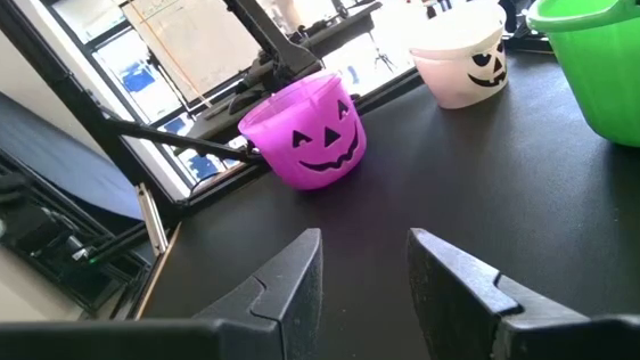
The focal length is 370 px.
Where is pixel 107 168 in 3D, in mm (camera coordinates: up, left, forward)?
(101, 1790, 3184)

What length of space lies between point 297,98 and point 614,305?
17.99 inches

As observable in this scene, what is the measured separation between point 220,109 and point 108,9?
266.2 cm

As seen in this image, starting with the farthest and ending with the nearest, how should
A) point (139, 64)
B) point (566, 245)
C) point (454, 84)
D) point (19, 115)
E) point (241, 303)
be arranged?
1. point (139, 64)
2. point (19, 115)
3. point (454, 84)
4. point (566, 245)
5. point (241, 303)

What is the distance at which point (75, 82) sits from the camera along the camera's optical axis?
0.666 metres

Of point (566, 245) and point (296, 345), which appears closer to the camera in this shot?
point (296, 345)

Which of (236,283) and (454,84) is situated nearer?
(236,283)

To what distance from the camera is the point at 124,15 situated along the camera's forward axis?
299.5cm

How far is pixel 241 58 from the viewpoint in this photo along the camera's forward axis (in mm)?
3164

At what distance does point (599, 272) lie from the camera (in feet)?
0.750

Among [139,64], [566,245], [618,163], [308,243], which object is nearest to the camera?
[308,243]

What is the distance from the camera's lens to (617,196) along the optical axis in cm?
26.9

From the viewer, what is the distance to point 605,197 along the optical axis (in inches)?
10.80

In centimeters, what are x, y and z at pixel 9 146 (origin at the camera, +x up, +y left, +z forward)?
(22.4, 206.9, 253.5)

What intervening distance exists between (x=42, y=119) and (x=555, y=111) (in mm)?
3669

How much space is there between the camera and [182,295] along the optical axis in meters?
0.495

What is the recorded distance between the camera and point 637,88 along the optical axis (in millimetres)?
247

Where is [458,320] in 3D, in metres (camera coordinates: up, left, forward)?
(-0.028, -0.027, 0.071)

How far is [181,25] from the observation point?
3029 mm

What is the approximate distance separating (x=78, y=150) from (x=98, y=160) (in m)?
0.165

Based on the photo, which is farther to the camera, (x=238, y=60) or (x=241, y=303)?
(x=238, y=60)

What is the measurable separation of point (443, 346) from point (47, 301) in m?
3.368

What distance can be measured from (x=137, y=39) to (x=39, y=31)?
119.25 inches
